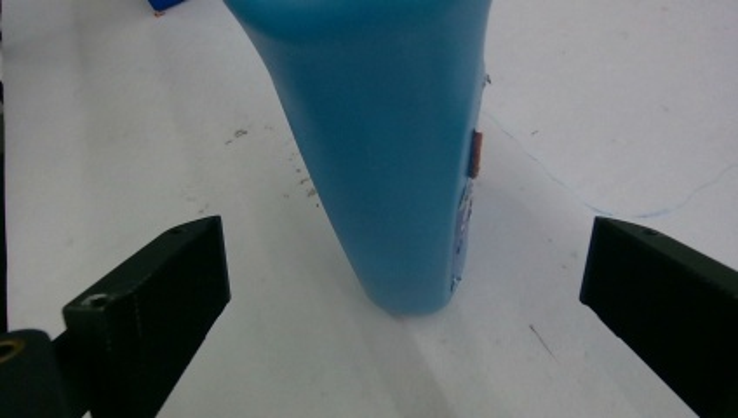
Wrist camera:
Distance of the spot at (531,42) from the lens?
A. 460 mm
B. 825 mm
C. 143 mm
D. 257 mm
D
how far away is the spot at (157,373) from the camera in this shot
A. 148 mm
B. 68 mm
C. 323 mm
B
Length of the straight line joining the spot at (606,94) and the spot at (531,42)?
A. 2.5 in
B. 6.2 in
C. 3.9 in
A
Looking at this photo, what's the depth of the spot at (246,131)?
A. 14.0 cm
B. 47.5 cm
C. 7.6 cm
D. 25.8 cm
D
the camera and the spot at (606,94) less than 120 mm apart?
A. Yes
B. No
B
